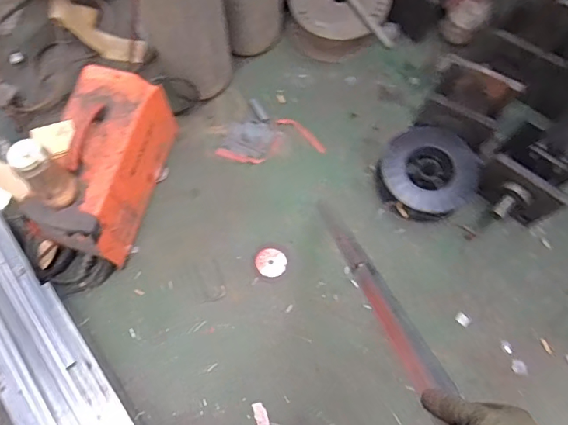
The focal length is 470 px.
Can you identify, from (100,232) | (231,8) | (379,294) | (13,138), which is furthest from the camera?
(13,138)

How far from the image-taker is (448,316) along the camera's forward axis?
1.326 metres

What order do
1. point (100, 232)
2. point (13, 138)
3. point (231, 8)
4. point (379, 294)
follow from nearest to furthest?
point (379, 294) < point (100, 232) < point (231, 8) < point (13, 138)

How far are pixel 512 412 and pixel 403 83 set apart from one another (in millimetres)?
1171

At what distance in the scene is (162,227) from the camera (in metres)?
1.343

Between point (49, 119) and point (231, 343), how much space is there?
3.055 feet

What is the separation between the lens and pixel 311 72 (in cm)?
150.1

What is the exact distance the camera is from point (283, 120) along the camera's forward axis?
1460 millimetres

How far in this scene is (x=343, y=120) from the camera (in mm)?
1481

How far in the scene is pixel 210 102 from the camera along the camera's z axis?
4.696 feet

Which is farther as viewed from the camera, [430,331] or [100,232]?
[430,331]

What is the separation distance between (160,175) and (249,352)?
0.582 meters

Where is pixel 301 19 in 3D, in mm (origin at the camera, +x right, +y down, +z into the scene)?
(48, -581, 1410)

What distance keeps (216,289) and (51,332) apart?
1.453ft

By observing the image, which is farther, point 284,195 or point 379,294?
point 284,195

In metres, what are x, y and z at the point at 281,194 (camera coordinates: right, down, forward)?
(-0.012, -0.055, 1.392)

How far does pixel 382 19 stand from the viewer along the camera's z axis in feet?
4.726

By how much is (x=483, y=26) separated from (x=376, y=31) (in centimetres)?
30.1

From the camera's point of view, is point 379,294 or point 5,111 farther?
point 5,111

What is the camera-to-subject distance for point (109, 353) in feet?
4.006

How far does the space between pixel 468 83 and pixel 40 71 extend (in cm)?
130.7

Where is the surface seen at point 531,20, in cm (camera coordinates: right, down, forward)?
(65.5, -51.9, 134.1)

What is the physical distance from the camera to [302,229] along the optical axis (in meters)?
1.365
